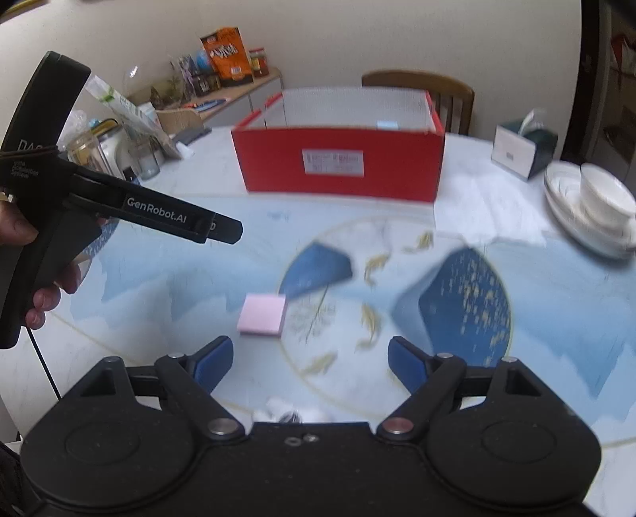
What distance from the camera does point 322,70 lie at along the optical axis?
1.041 meters

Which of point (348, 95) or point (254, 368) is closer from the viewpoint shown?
point (254, 368)

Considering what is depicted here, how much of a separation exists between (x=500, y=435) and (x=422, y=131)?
335 millimetres

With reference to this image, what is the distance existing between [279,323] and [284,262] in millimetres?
89

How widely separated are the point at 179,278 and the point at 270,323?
0.489 ft

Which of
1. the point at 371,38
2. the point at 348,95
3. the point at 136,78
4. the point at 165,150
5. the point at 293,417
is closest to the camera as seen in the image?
the point at 293,417

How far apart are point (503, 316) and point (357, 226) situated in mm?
206

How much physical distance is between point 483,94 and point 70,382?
4.741 feet

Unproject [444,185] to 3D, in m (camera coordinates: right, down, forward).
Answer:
(0.199, -0.129, 0.400)

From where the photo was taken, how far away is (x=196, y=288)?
1.075 feet

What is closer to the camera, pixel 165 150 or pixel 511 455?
pixel 511 455

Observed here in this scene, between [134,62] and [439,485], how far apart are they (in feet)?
3.945

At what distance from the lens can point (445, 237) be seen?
1.103 feet

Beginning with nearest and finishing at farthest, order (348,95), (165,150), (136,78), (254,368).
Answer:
(254,368)
(348,95)
(165,150)
(136,78)

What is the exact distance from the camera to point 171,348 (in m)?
0.275

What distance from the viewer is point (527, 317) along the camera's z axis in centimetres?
24.7

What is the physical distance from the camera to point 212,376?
105mm

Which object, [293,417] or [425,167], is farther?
[425,167]

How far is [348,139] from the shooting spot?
337mm

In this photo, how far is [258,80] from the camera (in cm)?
101.7

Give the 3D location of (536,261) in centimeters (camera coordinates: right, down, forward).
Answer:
(28.1, -1.4, 29.2)

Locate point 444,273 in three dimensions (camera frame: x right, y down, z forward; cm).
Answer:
(14.4, 0.2, 30.0)

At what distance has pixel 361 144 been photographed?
339mm
